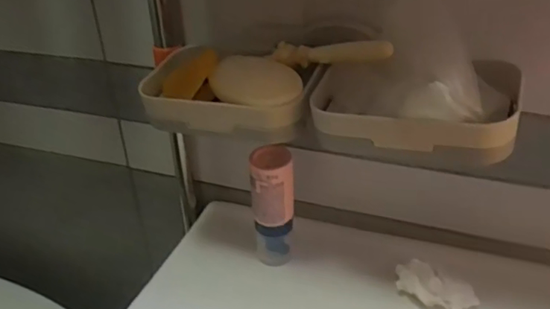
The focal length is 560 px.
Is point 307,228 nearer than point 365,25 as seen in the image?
No

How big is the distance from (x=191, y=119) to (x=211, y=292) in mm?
160

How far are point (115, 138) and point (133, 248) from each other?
0.156m

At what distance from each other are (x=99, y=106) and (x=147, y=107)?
18.7 cm

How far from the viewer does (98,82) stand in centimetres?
55.6

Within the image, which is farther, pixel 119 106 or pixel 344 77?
pixel 119 106

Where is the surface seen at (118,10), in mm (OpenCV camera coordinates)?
(-143, -131, 506)

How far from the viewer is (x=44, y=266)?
81.3 centimetres

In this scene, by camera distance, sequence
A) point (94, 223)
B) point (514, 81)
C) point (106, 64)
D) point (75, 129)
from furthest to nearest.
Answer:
point (94, 223)
point (75, 129)
point (106, 64)
point (514, 81)

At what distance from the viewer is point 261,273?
1.612ft

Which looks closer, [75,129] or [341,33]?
[341,33]

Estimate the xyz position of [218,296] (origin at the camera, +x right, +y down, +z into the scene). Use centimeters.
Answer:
(-4.7, 11.9, 46.7)

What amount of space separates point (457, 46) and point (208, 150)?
0.946ft

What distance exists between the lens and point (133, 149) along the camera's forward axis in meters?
0.587

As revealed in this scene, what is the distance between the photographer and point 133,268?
26.81 inches

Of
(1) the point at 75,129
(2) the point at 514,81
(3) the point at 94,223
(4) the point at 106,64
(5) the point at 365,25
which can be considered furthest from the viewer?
(3) the point at 94,223

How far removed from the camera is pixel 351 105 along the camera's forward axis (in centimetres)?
38.6

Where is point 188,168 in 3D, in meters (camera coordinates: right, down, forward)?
(-0.086, 0.014, 0.553)

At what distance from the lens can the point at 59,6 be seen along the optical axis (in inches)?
20.53

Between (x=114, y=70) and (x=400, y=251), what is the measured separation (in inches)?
12.60

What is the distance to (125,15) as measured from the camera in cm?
50.4

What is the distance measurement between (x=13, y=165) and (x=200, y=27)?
0.401 m

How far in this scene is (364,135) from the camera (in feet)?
1.163
